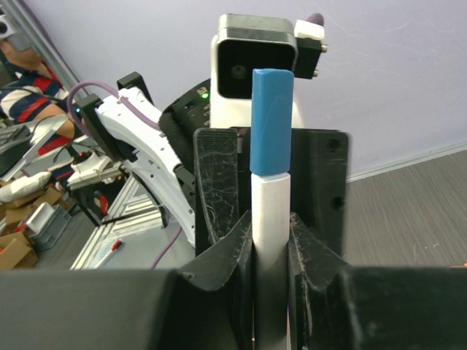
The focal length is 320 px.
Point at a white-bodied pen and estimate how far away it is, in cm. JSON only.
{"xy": [272, 80], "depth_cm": 9.2}
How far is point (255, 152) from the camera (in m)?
0.097
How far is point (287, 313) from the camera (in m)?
0.112
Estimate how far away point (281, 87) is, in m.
0.093
